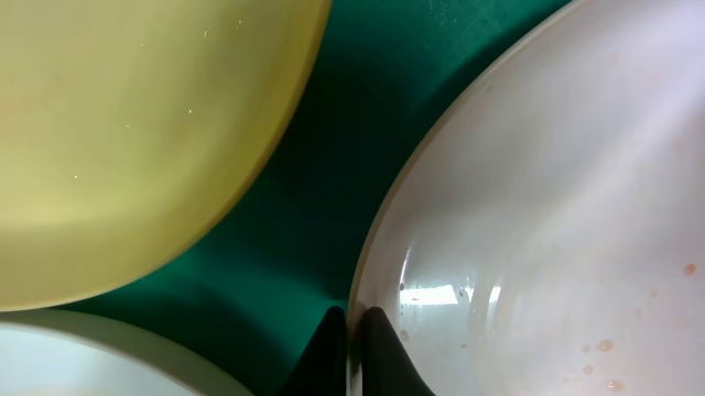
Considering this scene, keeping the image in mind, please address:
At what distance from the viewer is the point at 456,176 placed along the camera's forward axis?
0.298 feet

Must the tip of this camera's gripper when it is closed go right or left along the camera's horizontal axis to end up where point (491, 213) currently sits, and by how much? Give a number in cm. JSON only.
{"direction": "right", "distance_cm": 3.7}

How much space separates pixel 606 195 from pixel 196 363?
129 millimetres

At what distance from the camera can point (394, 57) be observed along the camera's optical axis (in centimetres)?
8.5

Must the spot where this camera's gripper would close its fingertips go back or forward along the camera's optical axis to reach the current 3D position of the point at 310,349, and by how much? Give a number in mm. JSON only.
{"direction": "back", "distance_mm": 25}

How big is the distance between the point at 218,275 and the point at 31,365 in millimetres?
66

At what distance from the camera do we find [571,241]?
0.327 feet

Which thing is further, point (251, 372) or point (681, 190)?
point (251, 372)

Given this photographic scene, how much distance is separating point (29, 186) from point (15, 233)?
0.014m

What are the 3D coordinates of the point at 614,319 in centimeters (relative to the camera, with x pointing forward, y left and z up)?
(10.7, -7.8, -3.6)

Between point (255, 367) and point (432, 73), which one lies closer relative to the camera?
point (432, 73)

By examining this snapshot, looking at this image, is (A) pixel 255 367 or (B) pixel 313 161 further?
(A) pixel 255 367

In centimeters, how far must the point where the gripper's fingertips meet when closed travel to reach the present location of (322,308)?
1.5

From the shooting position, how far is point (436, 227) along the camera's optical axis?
9.6 cm

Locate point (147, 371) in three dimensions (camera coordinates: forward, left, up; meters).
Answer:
(0.107, 0.063, -0.052)

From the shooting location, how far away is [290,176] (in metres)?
0.095

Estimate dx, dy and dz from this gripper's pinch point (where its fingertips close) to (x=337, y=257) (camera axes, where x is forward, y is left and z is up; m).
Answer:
(0.006, 0.004, 0.017)

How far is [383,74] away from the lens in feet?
0.282

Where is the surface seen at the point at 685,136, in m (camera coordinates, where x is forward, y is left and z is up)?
(0.088, -0.083, 0.016)

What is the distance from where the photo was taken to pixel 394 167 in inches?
3.68

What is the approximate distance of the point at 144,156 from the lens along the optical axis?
0.306 feet

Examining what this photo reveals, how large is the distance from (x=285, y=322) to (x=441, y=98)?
0.079 meters

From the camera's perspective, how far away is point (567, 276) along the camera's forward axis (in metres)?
0.103

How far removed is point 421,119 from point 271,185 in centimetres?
4.3

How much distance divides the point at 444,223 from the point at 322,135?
1.56 inches
